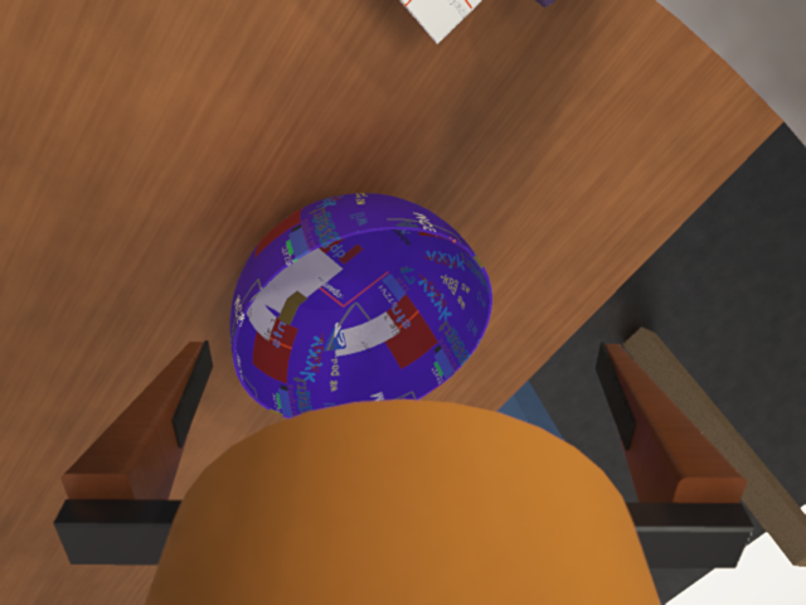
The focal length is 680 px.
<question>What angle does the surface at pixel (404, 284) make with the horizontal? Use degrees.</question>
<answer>45°.</answer>
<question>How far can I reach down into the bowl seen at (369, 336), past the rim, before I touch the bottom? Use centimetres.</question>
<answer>9 centimetres.</answer>
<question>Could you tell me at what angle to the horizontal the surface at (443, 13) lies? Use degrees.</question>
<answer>0°.</answer>
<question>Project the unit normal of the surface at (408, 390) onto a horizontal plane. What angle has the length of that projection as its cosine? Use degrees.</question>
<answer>2°.</answer>
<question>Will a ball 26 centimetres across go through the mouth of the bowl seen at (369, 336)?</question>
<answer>No.</answer>
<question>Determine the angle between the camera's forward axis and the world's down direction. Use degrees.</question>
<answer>46°.</answer>
